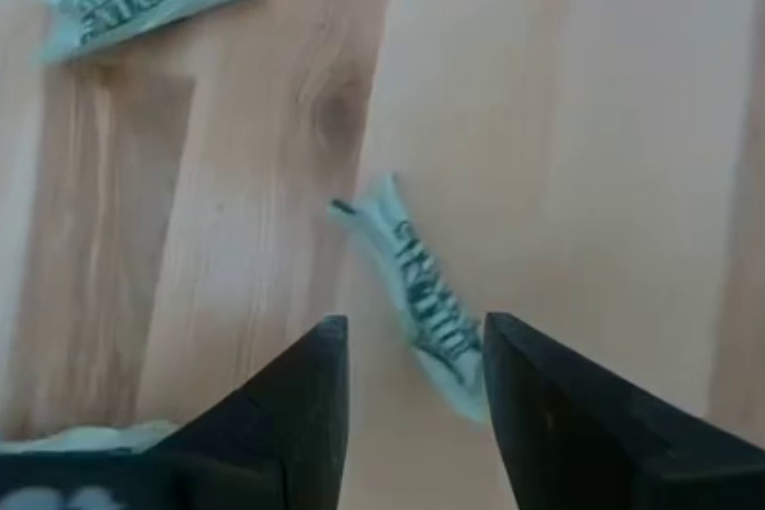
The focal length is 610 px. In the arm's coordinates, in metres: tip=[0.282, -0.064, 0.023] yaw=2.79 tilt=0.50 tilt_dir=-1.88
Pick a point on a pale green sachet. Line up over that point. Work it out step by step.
Pale green sachet: pixel (440, 326)
Going straight down, the gripper lands at: (417, 339)
Error right in the image ≈ 0.004 m
Error up in the image ≈ 0.003 m
Image right, in the arm's axes = (cos(yaw), sin(yaw)) = (cos(2.79), sin(2.79)) = (-0.939, 0.344)
Image up, in the arm's axes = (-sin(yaw), cos(yaw)) = (-0.344, -0.939)
Move = error right × image right + error up × image up = 0.004 × (-0.939, 0.344) + 0.003 × (-0.344, -0.939) = (-0.005, -0.001) m
Target = tip + move = (0.282, -0.064) + (-0.005, -0.001) = (0.277, -0.065) m
Distance to move = √((-0.005)² + (-0.001)²) = 0.005 m
Already lined up (within 0.02 m)? 0.005 < 0.02, so yes
